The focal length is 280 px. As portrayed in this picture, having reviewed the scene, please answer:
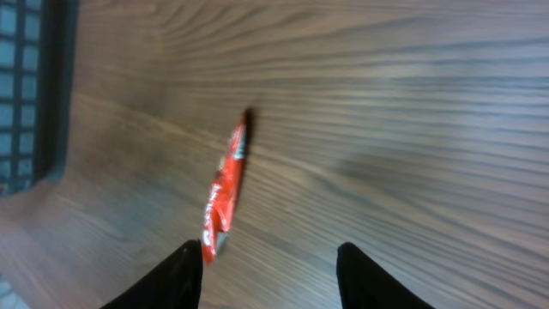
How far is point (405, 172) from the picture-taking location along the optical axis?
19.2 cm

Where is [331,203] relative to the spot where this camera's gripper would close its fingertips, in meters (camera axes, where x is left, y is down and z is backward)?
(-0.047, 0.005, -0.125)

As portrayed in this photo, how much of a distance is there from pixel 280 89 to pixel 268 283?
0.569ft

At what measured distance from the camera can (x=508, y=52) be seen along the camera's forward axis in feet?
0.53

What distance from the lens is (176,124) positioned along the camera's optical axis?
0.30 meters

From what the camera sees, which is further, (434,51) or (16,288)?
(16,288)

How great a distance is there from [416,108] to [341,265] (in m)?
0.14

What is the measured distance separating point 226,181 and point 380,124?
5.38 inches

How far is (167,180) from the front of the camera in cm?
30.8

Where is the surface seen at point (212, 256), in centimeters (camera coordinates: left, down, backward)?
(5.9, 10.2, -27.5)

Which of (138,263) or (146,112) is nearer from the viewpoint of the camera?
(146,112)

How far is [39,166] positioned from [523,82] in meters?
0.52

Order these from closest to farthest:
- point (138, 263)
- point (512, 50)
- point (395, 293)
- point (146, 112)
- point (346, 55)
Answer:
point (395, 293)
point (512, 50)
point (346, 55)
point (146, 112)
point (138, 263)

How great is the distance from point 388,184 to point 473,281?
0.259ft

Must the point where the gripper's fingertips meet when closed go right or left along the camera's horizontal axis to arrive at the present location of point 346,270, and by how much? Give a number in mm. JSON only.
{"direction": "right", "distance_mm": 23}

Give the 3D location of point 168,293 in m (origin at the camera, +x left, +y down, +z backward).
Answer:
(0.025, 0.034, -0.067)

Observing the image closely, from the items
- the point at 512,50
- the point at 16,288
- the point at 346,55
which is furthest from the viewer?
the point at 16,288

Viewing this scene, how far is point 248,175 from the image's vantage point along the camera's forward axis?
0.838ft

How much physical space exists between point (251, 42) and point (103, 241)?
33.4 cm

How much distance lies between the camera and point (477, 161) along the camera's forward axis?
0.17 m

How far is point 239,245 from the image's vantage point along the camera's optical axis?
266mm

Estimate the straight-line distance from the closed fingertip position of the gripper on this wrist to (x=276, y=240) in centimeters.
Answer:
15.7

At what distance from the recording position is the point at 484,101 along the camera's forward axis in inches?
6.63

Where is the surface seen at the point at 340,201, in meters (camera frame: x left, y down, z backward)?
(-0.053, 0.037, -0.216)

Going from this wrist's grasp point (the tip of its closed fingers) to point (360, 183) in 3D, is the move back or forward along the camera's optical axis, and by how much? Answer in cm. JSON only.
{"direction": "forward", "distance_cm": 11.3}

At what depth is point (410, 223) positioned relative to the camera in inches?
7.58

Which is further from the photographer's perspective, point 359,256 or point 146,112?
point 146,112
